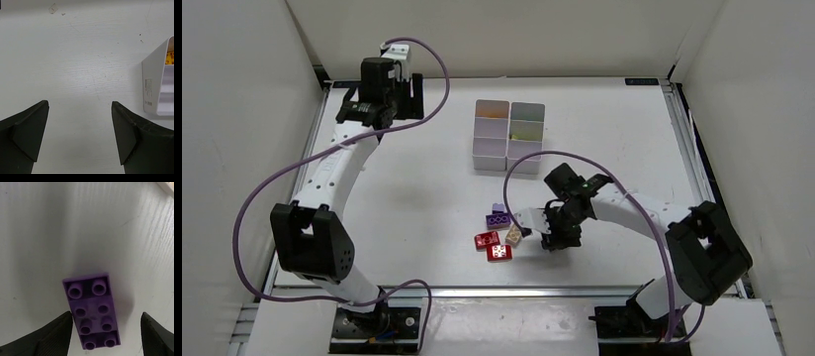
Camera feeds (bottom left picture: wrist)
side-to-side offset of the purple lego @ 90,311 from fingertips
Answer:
left 10 millimetres
